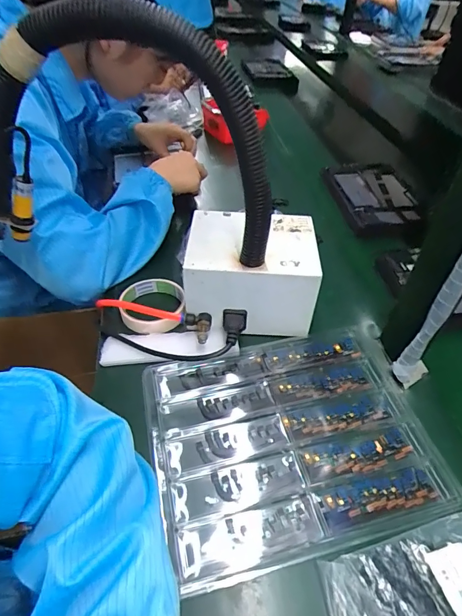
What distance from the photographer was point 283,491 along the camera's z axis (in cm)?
35.0

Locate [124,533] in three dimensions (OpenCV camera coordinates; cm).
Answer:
(-7.4, 15.7, 26.7)

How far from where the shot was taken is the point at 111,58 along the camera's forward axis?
1.832 ft

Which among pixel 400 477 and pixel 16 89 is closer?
pixel 16 89

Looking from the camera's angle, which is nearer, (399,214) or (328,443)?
(328,443)

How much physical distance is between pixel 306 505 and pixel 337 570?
5.4cm

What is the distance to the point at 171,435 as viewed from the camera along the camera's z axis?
38.8 centimetres

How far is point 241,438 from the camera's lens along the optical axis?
0.387 meters

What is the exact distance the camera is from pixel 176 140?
80.6 cm

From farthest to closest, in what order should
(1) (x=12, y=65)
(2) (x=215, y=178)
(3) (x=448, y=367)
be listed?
(2) (x=215, y=178) → (3) (x=448, y=367) → (1) (x=12, y=65)

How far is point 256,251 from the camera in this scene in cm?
42.1

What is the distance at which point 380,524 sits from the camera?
0.333m

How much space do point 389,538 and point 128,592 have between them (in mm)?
217

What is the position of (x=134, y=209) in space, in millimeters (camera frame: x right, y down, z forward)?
(-144, -147, 579)

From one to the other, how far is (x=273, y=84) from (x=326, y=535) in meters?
1.455

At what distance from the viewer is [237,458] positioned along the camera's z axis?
368 millimetres

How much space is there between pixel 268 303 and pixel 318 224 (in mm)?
333

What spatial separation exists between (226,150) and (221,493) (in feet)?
2.637

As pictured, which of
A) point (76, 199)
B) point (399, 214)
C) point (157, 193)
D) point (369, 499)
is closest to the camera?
point (369, 499)

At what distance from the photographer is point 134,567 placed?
0.256 meters

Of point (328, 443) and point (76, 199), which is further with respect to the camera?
point (76, 199)

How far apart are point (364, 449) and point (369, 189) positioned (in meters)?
0.583

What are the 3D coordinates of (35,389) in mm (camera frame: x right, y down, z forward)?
(-161, 67, 318)
